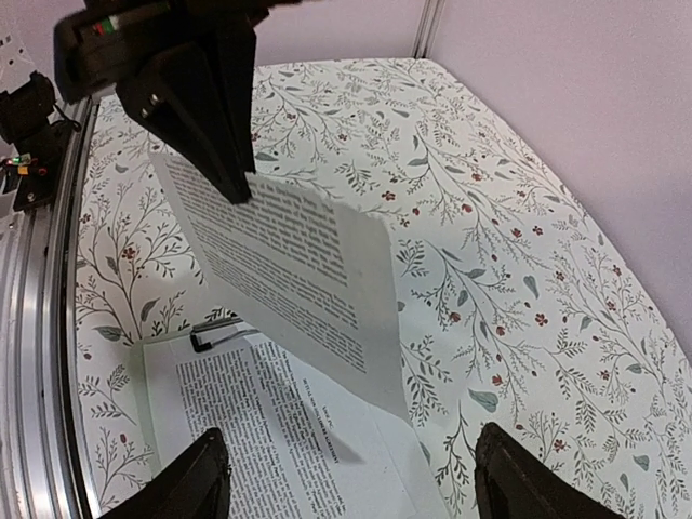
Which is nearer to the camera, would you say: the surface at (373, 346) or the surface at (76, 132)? the surface at (373, 346)
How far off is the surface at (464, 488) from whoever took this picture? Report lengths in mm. 262 mm
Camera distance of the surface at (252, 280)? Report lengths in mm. 217 mm
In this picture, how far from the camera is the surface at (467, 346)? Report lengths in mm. 344 mm
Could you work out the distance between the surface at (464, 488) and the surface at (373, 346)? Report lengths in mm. 200 mm
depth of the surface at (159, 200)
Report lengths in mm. 400 mm
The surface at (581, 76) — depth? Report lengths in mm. 454 mm
